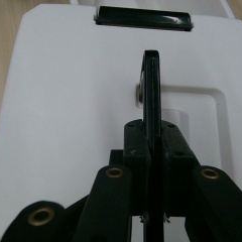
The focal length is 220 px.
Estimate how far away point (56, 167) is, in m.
0.103
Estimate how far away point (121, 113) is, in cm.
12.3
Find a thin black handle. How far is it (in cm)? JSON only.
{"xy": [150, 85], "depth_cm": 9.6}
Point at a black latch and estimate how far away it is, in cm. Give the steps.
Pixel: (142, 18)
Edges: (96, 15), (191, 22)
Span in the image = √((191 − 96)² + (22 − 15)²) = 95 px
Real span ≈ 6.3 cm
Depth = focal length × real span / span in the image = 220 × 6.3 / 95 = 14.6 cm
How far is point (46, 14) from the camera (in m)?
0.143
